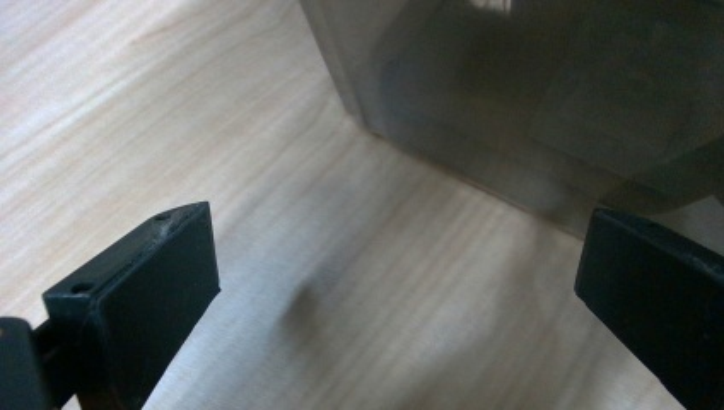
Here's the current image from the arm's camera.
The z-distance from the camera to the surface at (219, 195) is 137 mm.
The z-distance from the camera to the surface at (282, 333) is 116 mm.
The z-distance from the camera to the surface at (441, 303) is 116 mm.
The z-distance from the camera to the surface at (265, 374) is 112 mm.
